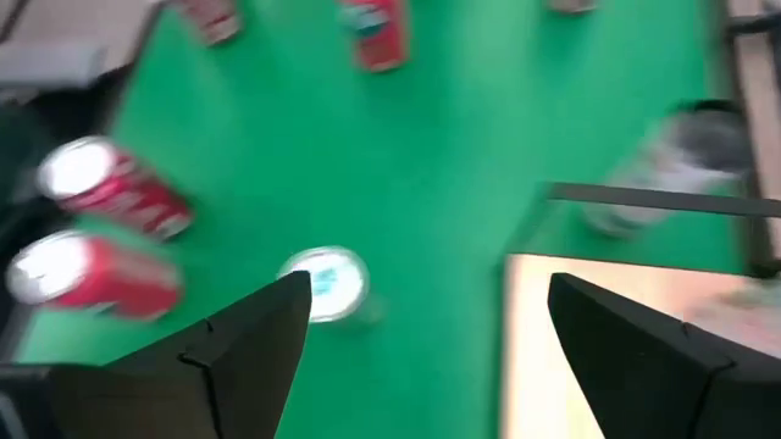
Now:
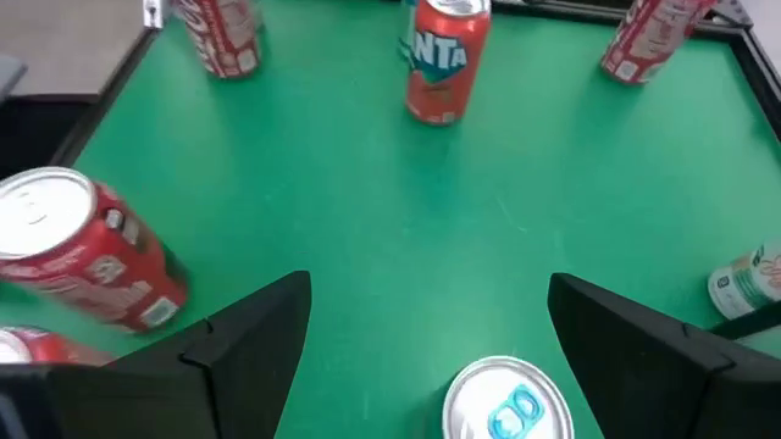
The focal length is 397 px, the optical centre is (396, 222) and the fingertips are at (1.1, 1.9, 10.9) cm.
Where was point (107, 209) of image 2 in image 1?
[122, 162]
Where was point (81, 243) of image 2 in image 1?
[107, 184]
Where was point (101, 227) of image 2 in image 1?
[119, 173]
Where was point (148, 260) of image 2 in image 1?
[156, 192]
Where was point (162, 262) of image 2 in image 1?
[169, 193]
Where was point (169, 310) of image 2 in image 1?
[180, 225]
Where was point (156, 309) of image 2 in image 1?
[168, 224]
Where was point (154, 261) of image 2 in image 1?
[162, 192]
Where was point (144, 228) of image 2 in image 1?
[155, 170]
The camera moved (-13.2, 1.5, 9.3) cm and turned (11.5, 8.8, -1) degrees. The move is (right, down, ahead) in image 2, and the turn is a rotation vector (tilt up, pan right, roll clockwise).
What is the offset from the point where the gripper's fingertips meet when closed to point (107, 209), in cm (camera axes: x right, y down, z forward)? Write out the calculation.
In image 1: (122, 162)
Lens distortion: small
Without the rotation = (122, 162) rotated by (-11.5, -8.8, 1) degrees = (25, 234)
Shift in x = 25 − 107 = -82 px
Pixels from centre = 25 − 396 = -371 px
Depth = (focal length × move right − pixels from centre × move ahead) / shift = (397 × (-13.2) − (-371) × 9.3) / (-82) = (-5240.4 − (-3450.3)) / (-82) = -1790.1 / (-82) = 21.8 cm
Right of the camera ≈ -16.1 cm
Down from the camera ≈ -0.8 cm
From the fingertips = (right, down, depth) − fingertips = (-16.1, -0.8, 21.8) − (1.1, 1.9, 10.9) = (-17.2, -2.7, 10.9) cm
Would closing now pinch that exact spot? no
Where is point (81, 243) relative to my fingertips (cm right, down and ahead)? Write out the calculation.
In image 1: (107, 184)
Lens distortion: small
Without the rotation = (107, 184) rotated by (-11.5, -8.8, 1) degrees = (1, 258)
Shift in x = 1 − 81 = -80 px
Pixels from centre = 1 − 396 = -395 px
Depth = (focal length × move right − pixels from centre × move ahead) / shift = (397 × (-13.2) − (-395) × 9.3) / (-80) = (-5240.4 − (-3673.5)) / (-80) = -1566.9 / (-80) = 19.6 cm
Right of the camera ≈ -15.9 cm
Down from the camera ≈ 1.0 cm
From the fingertips = (right, down, depth) − fingertips = (-15.9, 1.0, 19.6) − (1.1, 1.9, 10.9) = (-17.0, -0.9, 8.7) cm
Would closing now pinch that exact spot? no
